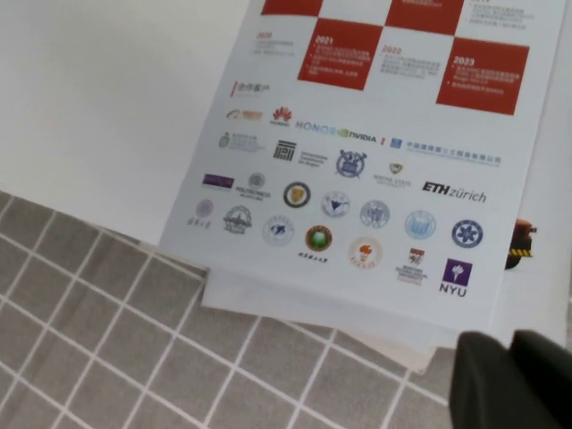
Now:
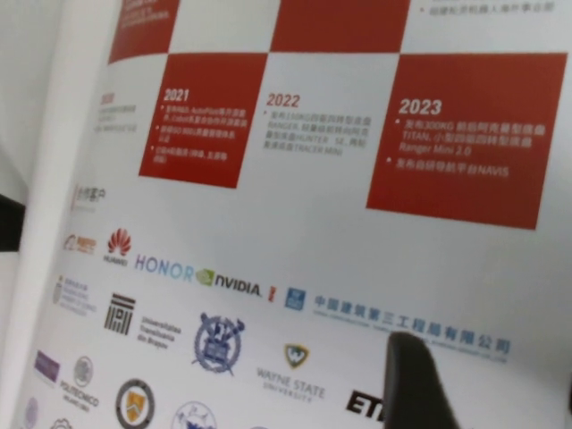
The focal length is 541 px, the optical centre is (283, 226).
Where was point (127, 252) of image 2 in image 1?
[289, 119]
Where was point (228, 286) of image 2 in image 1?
[357, 137]
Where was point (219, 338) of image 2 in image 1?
[351, 161]
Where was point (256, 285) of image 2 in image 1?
[373, 137]
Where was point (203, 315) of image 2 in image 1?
[341, 150]
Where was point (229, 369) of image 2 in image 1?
[357, 176]
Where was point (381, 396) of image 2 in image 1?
[440, 183]
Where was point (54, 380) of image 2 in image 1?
[229, 187]
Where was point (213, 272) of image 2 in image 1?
[347, 130]
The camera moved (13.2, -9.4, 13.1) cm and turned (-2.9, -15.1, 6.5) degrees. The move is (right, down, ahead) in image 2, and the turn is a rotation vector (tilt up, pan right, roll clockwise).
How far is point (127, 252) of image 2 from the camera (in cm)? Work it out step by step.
Same point in image 1: (289, 119)
Lens distortion: small
Without the rotation = (289, 119) rotated by (2.9, 15.1, -6.5) degrees = (421, 77)
Parallax in x = 421 - 127 = 294 px
Pixels from centre = 421 - 283 = 138 px
Depth = (focal length * move right - pixels from centre * move ahead) / parallax = (541 * 13.2 - 138 * 13.1) / 294 = (7141.2 - 1807.8) / 294 = 5333.4 / 294 = 18.1 cm
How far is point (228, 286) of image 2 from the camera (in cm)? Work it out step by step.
Same point in image 1: (357, 137)
Lens distortion: small
Without the rotation = (357, 137) rotated by (2.9, 15.1, -6.5) degrees = (499, 84)
Parallax in x = 499 - 228 = 271 px
Pixels from centre = 499 - 283 = 216 px
Depth = (focal length * move right - pixels from centre * move ahead) / parallax = (541 * 13.2 - 216 * 13.1) / 271 = (7141.2 - 2829.6) / 271 = 4311.6 / 271 = 15.9 cm
